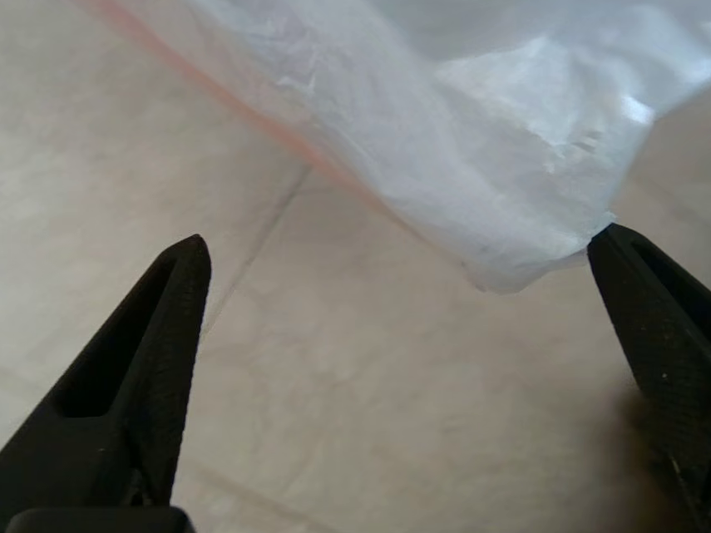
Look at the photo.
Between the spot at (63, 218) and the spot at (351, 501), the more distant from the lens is the spot at (351, 501).
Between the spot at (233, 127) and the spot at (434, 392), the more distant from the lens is the spot at (434, 392).
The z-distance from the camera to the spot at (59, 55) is 0.27m.
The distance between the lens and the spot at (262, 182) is 0.31m.
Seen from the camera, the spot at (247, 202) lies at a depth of 0.31m.
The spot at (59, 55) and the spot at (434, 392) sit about 0.29m from each other.
